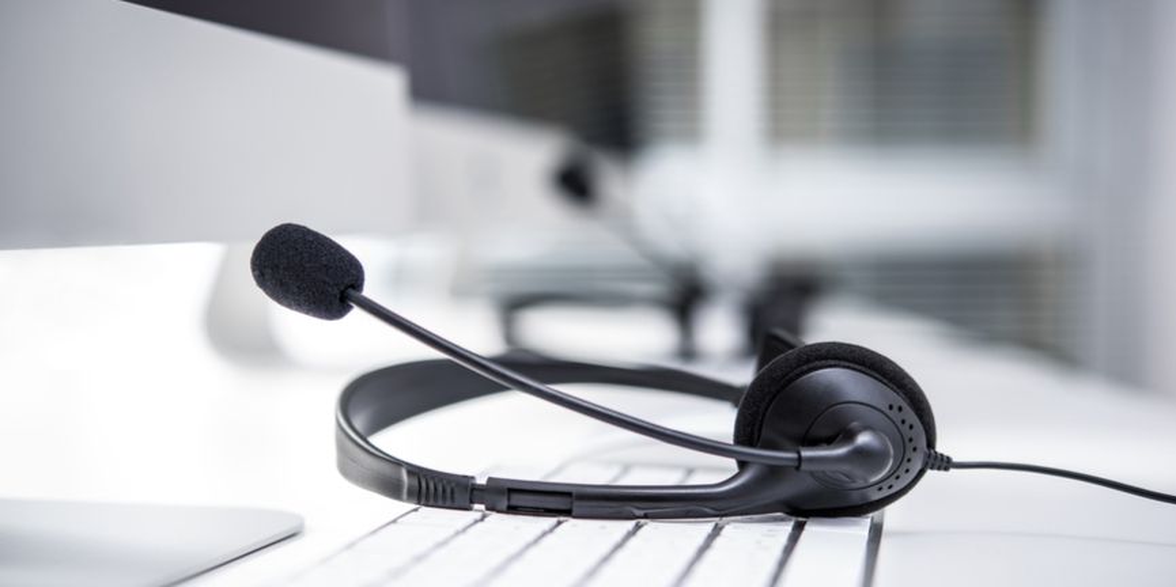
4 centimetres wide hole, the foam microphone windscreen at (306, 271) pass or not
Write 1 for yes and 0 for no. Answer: 1
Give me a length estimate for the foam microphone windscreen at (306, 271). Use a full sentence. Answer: Tip to tip, the foam microphone windscreen at (306, 271) measures about 3.3 centimetres.
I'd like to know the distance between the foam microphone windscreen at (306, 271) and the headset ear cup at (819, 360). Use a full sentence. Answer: Taking depth into account, the foam microphone windscreen at (306, 271) and the headset ear cup at (819, 360) are 14.9 centimetres apart.
